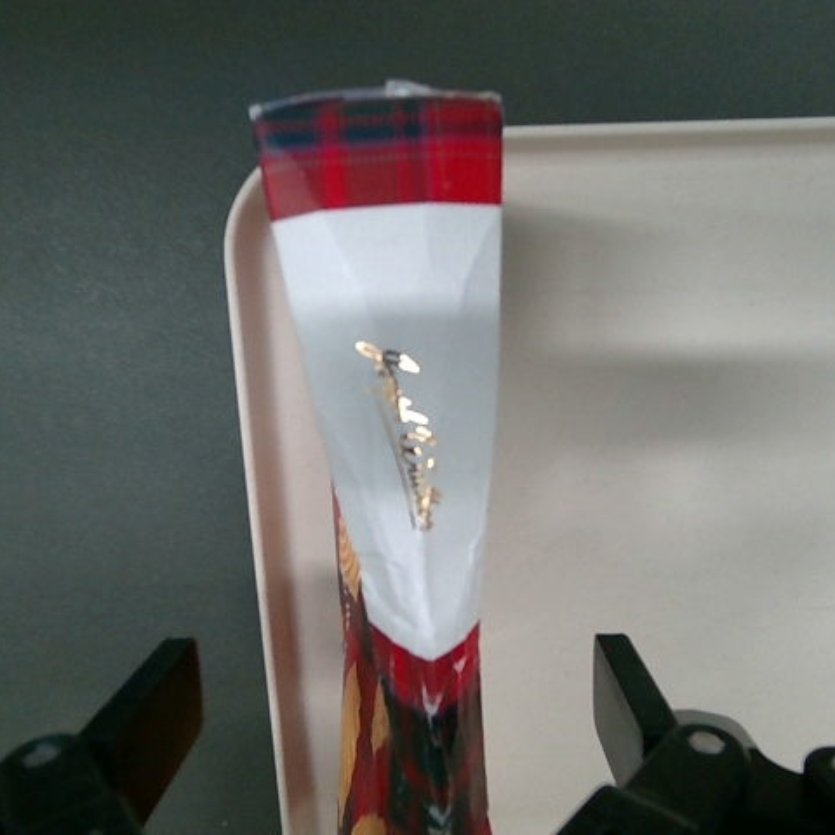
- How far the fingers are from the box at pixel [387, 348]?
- about 92 mm
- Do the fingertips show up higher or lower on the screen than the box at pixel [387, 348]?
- lower
